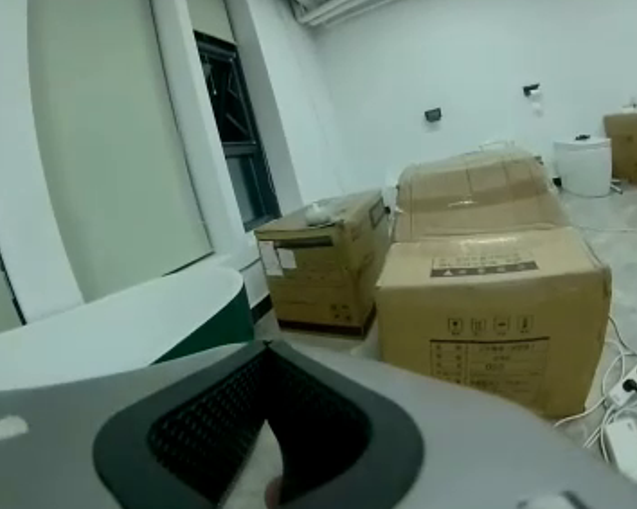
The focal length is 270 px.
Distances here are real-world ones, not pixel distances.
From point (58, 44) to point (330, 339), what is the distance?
5.952 feet

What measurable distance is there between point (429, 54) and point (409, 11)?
21.74 inches

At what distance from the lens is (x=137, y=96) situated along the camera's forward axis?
3.346 feet

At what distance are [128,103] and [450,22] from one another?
10.288 ft

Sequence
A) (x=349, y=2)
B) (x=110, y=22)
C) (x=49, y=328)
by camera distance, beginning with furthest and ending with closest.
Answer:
(x=349, y=2) → (x=110, y=22) → (x=49, y=328)

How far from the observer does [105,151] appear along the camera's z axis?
90.4 cm

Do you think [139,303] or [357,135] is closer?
[139,303]

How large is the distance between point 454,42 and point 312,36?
1.613m

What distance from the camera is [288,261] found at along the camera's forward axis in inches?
46.05

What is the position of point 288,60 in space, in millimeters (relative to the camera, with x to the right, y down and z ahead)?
(-220, -1727, 2042)

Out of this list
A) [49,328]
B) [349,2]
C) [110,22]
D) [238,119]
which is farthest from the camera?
[349,2]

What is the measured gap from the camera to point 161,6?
3.278 feet

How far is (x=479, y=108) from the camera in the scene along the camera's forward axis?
2.421 meters

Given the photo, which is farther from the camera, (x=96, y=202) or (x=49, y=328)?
(x=96, y=202)

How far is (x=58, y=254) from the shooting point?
2.119ft

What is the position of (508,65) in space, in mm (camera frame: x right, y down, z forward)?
(2026, -1814, 2143)

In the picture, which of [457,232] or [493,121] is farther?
[493,121]

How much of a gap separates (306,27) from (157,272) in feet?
10.248

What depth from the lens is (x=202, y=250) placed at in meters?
1.397

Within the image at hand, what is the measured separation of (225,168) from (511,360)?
1.397 m

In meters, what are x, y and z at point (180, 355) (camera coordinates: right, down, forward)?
(-0.233, 0.183, 0.431)

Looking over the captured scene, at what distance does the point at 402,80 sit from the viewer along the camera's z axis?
8.444ft

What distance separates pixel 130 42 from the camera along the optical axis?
93.7 centimetres
